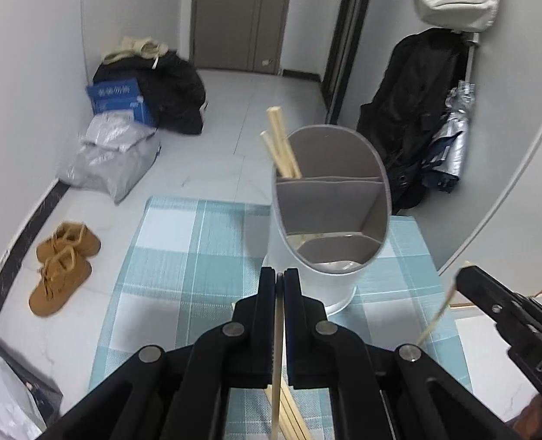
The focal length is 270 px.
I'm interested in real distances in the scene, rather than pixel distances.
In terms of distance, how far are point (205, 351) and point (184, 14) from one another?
2.618 m

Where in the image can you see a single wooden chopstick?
(276, 367)

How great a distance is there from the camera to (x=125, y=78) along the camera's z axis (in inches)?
36.57

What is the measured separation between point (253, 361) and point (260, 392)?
0.687 ft

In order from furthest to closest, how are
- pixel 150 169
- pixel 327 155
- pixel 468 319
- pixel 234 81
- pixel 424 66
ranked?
pixel 234 81
pixel 150 169
pixel 468 319
pixel 424 66
pixel 327 155

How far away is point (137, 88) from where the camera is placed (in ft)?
3.204

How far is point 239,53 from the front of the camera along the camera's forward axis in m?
2.110

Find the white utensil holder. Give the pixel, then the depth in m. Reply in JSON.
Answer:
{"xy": [312, 270], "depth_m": 0.217}

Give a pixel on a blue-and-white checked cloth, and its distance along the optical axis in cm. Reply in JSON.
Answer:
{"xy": [190, 262], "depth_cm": 32.3}

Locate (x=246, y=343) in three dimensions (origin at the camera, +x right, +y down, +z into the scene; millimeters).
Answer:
(-7, 35, 71)

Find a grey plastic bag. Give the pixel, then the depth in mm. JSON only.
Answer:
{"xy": [112, 158], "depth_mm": 924}

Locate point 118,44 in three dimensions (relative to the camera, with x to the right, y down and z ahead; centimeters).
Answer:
(-85.0, -95.4, 106.3)

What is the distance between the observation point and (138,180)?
102.0cm

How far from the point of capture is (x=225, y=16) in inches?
72.55

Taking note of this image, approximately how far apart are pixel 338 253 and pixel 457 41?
50.1cm

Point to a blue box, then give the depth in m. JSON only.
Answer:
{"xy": [117, 100], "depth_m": 1.002}

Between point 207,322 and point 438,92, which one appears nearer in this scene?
point 207,322

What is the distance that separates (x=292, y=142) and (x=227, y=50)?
2415mm

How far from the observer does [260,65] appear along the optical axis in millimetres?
2199

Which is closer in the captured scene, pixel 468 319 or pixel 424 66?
pixel 424 66

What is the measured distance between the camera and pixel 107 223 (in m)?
0.859

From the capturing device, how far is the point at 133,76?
93.8 cm
